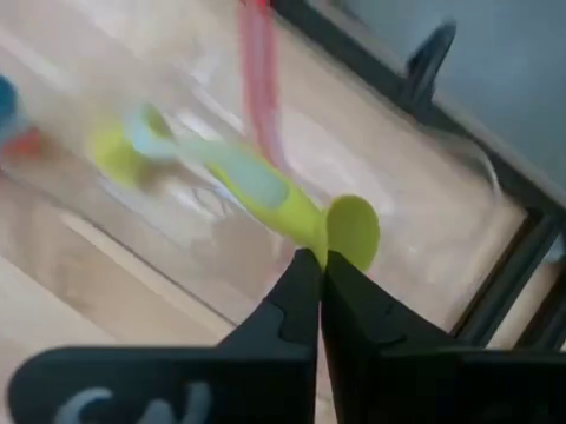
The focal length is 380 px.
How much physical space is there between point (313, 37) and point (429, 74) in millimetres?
107

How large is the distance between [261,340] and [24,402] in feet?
0.11

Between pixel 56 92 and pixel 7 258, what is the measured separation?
0.14m

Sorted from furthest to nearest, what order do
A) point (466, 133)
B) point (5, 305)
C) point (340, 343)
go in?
point (466, 133) > point (5, 305) > point (340, 343)

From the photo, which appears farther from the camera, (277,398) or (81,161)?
(81,161)

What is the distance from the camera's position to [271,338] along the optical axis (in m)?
0.06

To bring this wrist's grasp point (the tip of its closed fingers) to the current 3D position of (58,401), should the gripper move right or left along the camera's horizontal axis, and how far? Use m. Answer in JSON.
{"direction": "left", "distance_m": 0.031}

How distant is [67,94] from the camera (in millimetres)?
316

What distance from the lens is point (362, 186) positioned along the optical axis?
33.0cm

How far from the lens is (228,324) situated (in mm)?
309

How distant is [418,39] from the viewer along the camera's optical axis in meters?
0.35

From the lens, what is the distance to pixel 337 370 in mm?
88

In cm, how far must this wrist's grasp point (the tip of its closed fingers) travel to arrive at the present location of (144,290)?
23.6

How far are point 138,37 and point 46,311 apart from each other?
0.781 feet

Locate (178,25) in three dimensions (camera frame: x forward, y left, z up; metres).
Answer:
(0.331, 0.091, 0.162)

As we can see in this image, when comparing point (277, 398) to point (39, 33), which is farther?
point (39, 33)

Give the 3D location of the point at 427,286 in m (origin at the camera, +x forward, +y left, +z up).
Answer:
(0.325, -0.122, -0.063)

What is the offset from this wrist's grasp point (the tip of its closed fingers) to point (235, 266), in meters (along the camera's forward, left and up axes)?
(0.205, 0.049, -0.027)

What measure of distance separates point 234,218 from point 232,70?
5.08 inches

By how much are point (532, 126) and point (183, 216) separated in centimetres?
32.3

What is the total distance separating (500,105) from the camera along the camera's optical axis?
13.71 inches

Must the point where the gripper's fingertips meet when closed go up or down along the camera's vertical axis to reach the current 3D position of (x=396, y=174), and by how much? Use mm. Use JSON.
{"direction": "up", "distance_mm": 51}

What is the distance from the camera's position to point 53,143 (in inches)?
12.28

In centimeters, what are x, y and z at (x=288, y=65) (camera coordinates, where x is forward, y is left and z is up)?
(33.6, -0.5, 12.9)

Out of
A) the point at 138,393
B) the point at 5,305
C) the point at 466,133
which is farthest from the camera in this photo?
the point at 466,133

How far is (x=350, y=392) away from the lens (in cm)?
7.7

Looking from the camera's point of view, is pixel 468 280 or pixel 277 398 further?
pixel 468 280
